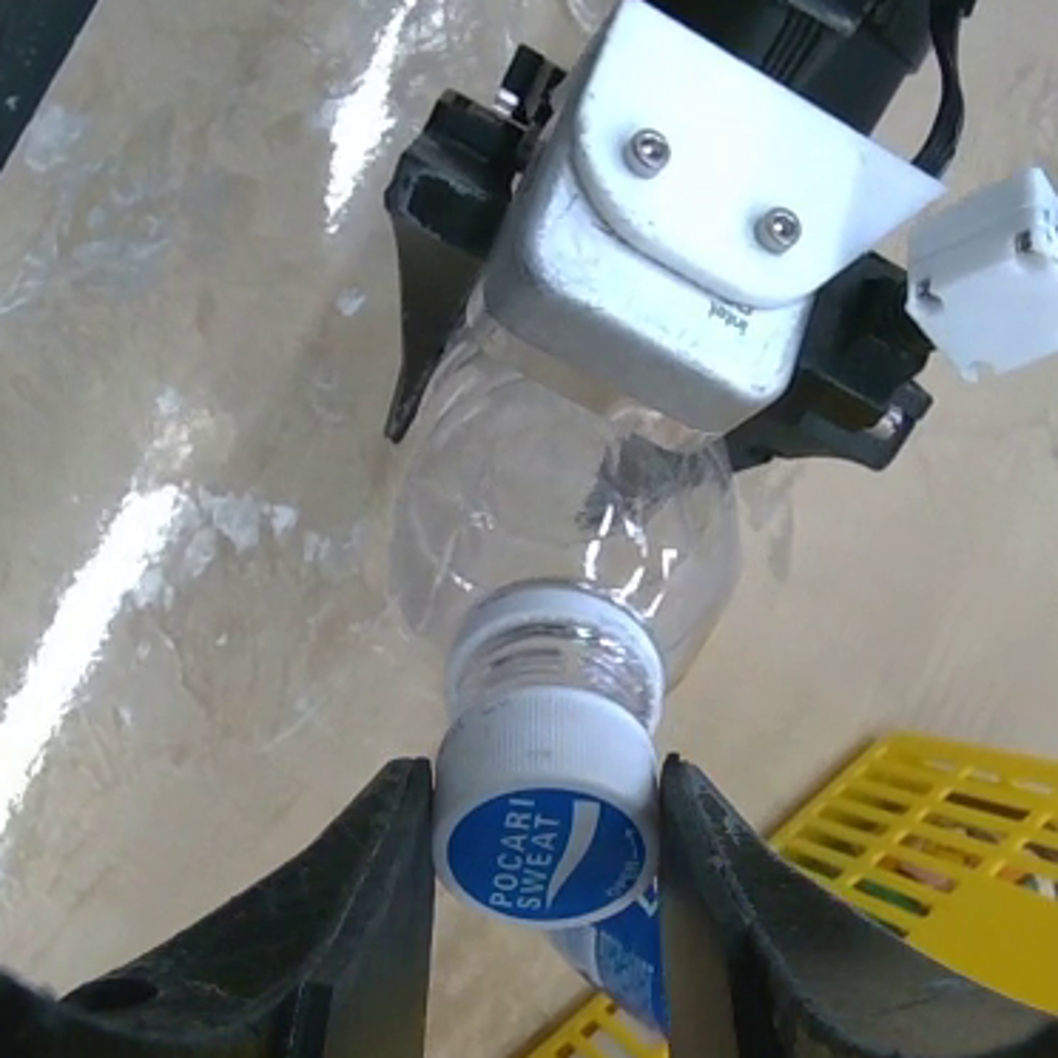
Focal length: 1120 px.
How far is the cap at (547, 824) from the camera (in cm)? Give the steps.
True size ≈ 3.0 cm
Edge pixels: (547, 686), (547, 928)
Size in the image = 928 - 686 = 242 px
Depth = focal length * true size / size in the image = 1120 * 3.0 / 242 = 13.9 cm
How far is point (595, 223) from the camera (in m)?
0.144
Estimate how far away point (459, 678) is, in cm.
15.3
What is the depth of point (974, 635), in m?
0.579
